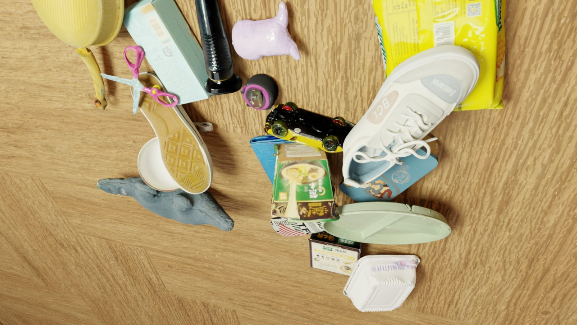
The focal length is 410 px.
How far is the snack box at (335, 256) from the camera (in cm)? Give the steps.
Opposite edges: (309, 244), (361, 256)
Physical span parallel to the image plane ≈ 11.6 cm
Apparent span = √((361 − 309)² + (256 − 244)²) = 53 px
Distance from the camera = focal length × physical span ÷ apparent span = 410 × 11.6 ÷ 53 = 89.7 cm
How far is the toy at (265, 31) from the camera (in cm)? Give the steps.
Opposite edges: (232, 43), (296, 43)
Physical span parallel to the image plane ≈ 9.5 cm
Apparent span = 296 − 232 = 64 px
Distance from the camera = focal length × physical span ÷ apparent span = 410 × 9.5 ÷ 64 = 60.9 cm
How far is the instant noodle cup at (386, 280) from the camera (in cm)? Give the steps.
Opposite edges: (346, 283), (415, 283)
Physical span parallel to the image plane ≈ 15.1 cm
Apparent span = 415 − 346 = 69 px
Distance from the camera = focal length × physical span ÷ apparent span = 410 × 15.1 ÷ 69 = 89.7 cm
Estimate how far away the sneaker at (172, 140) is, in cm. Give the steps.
Opposite edges: (144, 71), (204, 192)
Physical span parallel to the image plane ≈ 25.2 cm
Apparent span = √((204 − 144)² + (192 − 71)²) = 135 px
Distance from the camera = focal length × physical span ÷ apparent span = 410 × 25.2 ÷ 135 = 76.5 cm
